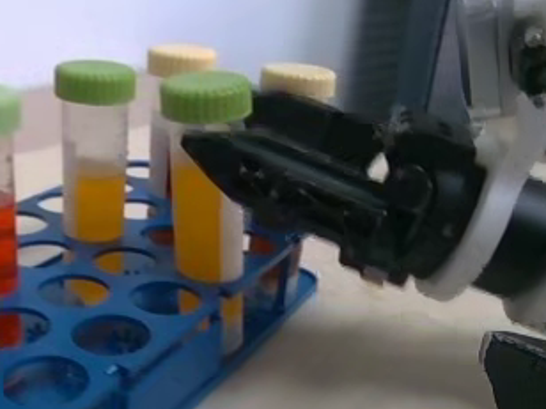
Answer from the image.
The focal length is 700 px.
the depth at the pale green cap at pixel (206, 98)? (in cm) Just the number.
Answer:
24.5
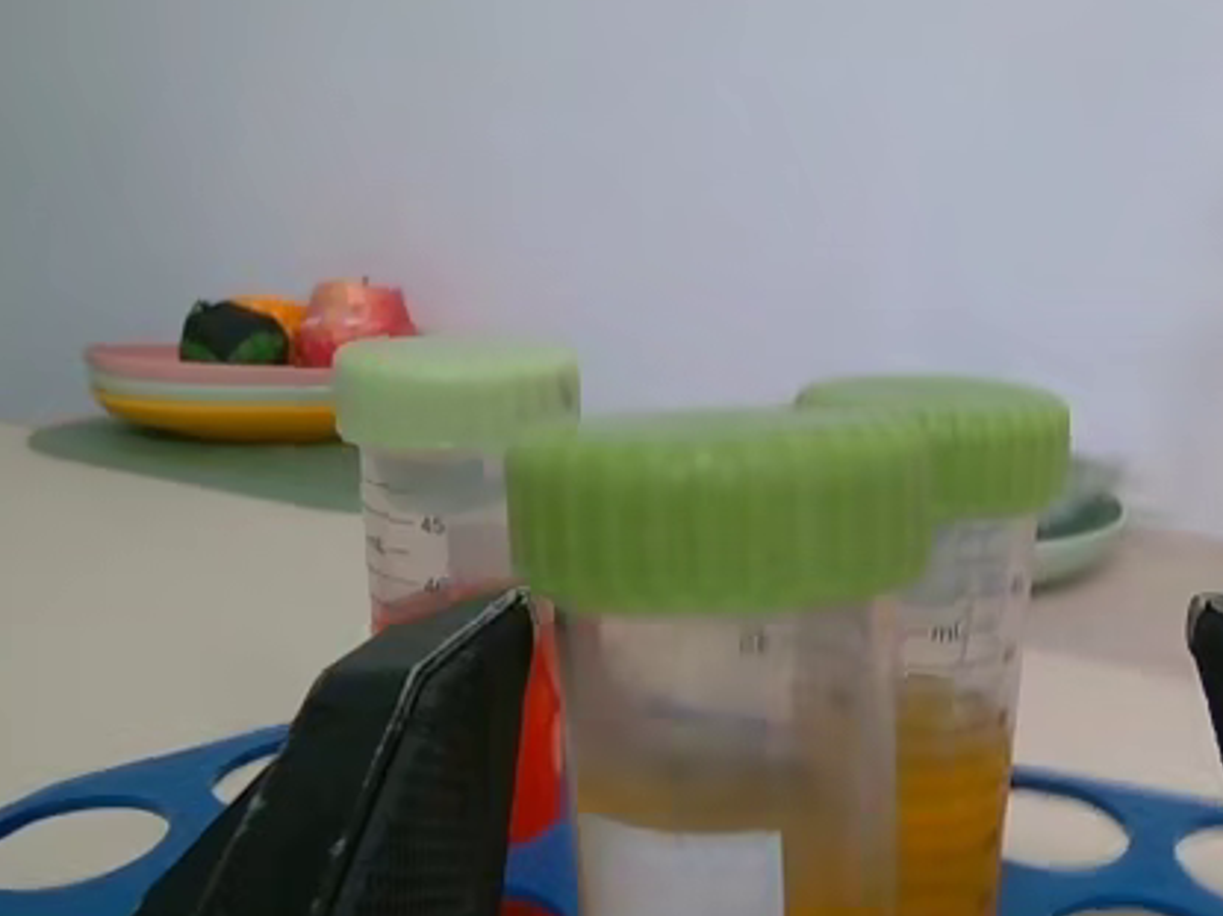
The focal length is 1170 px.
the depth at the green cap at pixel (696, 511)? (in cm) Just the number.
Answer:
7.1
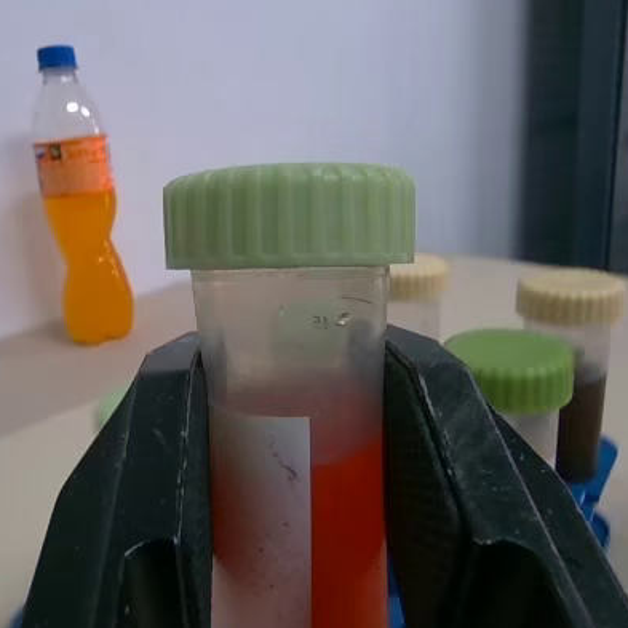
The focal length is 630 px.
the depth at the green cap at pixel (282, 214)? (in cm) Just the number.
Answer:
7.1
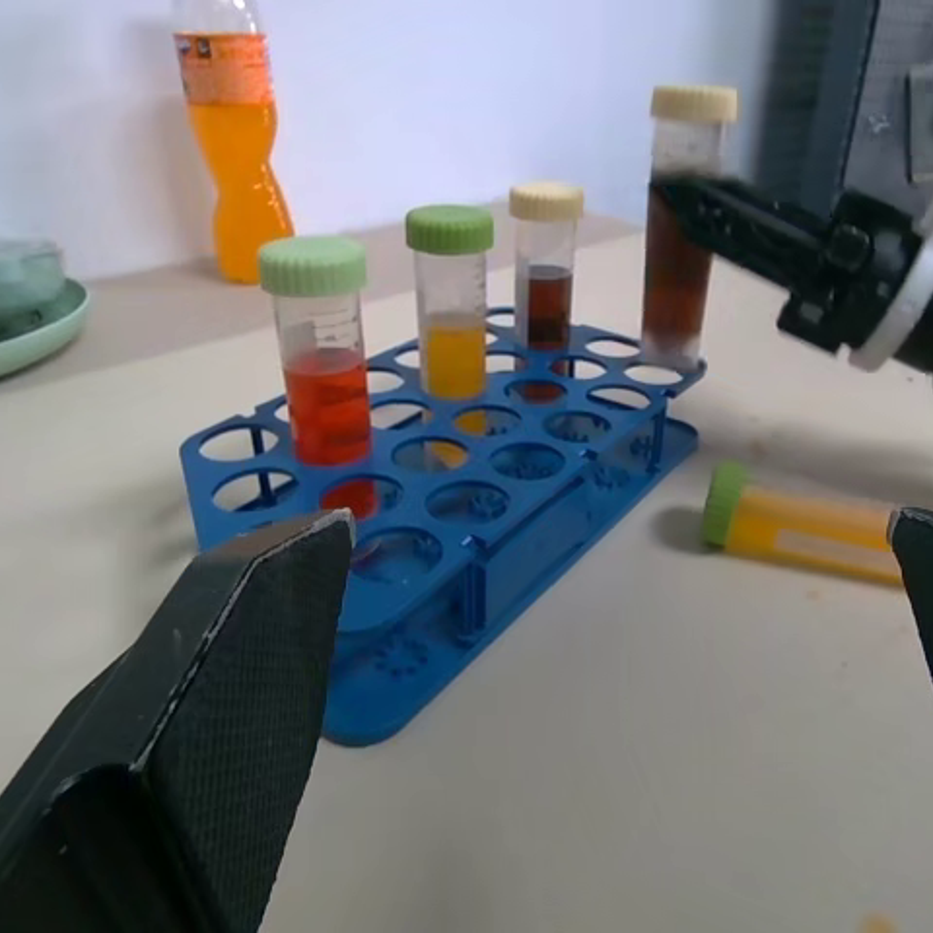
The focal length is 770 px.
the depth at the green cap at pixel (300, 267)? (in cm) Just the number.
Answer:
23.3
